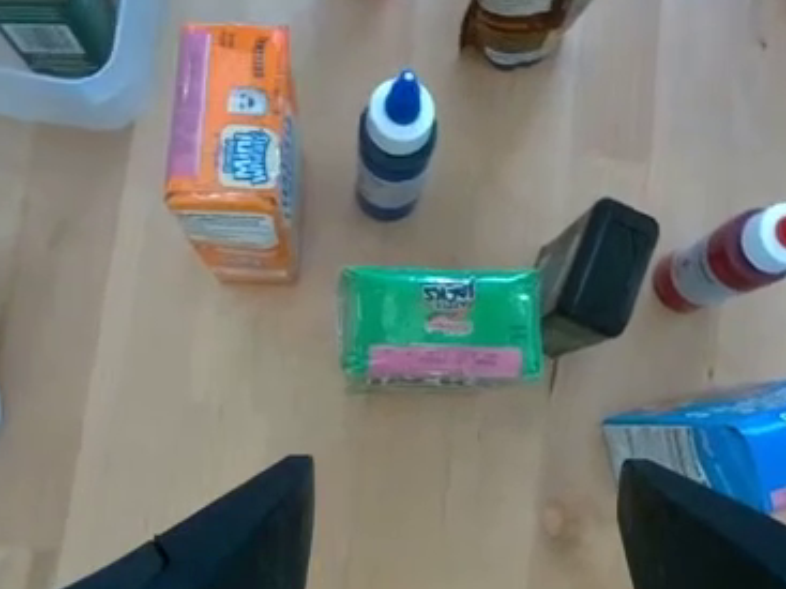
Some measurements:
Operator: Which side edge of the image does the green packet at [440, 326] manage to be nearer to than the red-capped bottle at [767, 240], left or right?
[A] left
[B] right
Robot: A
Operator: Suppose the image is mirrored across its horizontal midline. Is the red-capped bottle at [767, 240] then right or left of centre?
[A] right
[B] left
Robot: A
